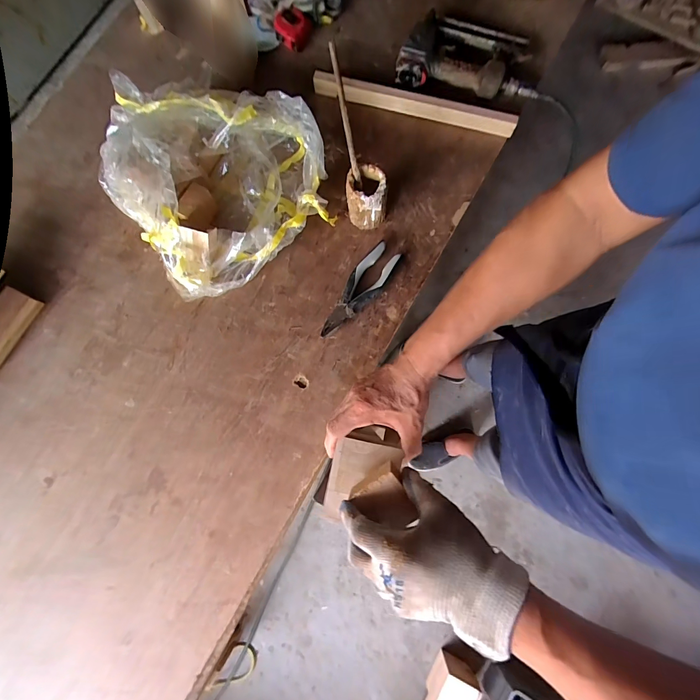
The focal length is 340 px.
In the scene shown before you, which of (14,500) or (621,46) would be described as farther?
(621,46)

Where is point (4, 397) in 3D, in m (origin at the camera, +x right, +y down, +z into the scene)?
(-0.577, 0.080, 0.573)

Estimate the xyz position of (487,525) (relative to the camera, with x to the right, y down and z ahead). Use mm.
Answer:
(468, 598, 1167)

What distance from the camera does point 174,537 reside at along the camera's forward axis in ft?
1.76

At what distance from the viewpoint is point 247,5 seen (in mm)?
663

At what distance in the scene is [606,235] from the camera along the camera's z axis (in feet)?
1.06

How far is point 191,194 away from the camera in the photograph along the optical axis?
57.5 centimetres

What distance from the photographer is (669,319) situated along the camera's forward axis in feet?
0.73

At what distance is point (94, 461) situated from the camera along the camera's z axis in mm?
560

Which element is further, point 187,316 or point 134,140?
point 187,316

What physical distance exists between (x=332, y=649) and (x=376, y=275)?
129.7 centimetres

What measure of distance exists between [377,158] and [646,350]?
560mm

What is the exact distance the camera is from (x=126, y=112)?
56.4 centimetres

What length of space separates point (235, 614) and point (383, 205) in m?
0.68

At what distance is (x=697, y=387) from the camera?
0.674 ft

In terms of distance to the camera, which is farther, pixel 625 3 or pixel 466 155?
pixel 625 3

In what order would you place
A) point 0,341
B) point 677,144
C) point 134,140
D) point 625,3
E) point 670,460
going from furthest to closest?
point 625,3, point 0,341, point 134,140, point 677,144, point 670,460

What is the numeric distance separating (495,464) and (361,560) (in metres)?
0.51

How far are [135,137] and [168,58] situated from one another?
1.067 feet

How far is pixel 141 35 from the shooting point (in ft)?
2.23

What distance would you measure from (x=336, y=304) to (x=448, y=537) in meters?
0.39

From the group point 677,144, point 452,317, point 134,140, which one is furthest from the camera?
point 134,140

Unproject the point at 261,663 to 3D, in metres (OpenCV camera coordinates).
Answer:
(-0.293, 1.041, 1.138)
